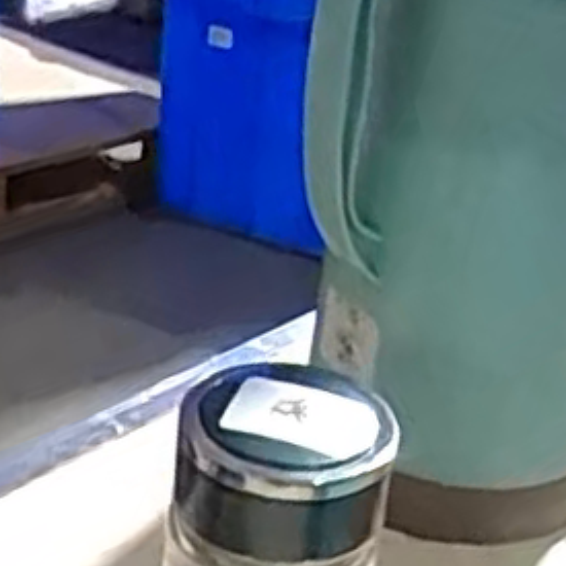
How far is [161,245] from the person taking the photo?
1855 millimetres

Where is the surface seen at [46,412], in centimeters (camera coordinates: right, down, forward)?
(-30.1, 16.5, 163.3)

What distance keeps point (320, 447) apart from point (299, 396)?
0.055 ft

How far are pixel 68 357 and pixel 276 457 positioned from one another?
139.9 centimetres

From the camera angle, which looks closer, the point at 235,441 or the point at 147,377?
the point at 235,441

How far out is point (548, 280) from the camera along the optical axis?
58.6cm

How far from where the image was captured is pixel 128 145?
210.7 centimetres

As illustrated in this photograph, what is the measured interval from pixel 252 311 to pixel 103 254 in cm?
25.7

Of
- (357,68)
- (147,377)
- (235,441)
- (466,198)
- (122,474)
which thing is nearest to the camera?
(235,441)

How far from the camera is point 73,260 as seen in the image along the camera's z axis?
5.993ft

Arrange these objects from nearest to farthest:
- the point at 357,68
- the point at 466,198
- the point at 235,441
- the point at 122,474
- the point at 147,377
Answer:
1. the point at 235,441
2. the point at 357,68
3. the point at 466,198
4. the point at 122,474
5. the point at 147,377

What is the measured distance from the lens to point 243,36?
1774 mm

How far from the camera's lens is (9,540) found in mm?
1014

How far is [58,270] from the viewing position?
1.82 m

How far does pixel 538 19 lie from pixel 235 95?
50.64 inches

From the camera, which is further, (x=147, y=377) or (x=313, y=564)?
(x=147, y=377)

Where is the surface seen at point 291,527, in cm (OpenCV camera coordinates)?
(0.3, 7.3, 37.4)

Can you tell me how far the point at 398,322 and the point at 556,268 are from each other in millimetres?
83

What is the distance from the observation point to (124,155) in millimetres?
2118

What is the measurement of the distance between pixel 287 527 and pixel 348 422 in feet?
0.12

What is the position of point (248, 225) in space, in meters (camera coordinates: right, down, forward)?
(-0.050, -0.085, 1.829)

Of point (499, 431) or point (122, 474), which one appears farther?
point (122, 474)

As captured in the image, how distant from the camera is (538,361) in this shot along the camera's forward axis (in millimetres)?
602
